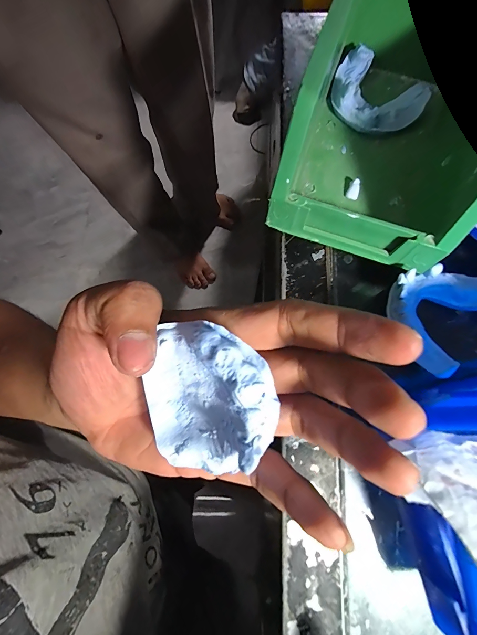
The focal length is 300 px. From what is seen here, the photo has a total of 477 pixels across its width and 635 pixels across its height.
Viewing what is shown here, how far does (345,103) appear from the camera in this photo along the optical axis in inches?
8.24

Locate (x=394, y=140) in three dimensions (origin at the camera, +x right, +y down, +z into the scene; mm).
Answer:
(113, -128, 217)

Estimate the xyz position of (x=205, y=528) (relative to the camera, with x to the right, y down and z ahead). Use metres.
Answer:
(-0.048, 0.302, 0.429)

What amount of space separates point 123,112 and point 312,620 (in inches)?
26.05

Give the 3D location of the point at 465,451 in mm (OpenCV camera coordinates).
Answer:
(98, 58, 130)

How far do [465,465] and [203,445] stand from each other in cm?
10.7

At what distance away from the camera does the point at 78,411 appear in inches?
5.65

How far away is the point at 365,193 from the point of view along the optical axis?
206 millimetres

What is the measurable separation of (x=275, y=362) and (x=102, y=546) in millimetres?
229

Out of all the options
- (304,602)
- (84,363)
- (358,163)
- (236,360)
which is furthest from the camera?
(358,163)

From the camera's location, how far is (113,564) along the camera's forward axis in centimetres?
24.7

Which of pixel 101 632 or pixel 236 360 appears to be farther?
pixel 101 632

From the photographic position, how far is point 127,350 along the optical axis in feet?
0.371

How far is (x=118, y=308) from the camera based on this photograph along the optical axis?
11.3cm

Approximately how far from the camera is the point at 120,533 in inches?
10.15

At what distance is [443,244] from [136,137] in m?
0.612

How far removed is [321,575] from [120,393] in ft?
0.478

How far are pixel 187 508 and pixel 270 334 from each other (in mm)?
424

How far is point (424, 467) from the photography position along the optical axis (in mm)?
118

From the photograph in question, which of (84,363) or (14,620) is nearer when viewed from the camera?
(84,363)

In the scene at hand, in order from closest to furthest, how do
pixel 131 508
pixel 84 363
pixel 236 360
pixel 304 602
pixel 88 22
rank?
pixel 236 360 < pixel 84 363 < pixel 304 602 < pixel 131 508 < pixel 88 22

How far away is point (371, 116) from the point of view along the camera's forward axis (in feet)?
0.665

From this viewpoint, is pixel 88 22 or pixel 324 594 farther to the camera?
pixel 88 22
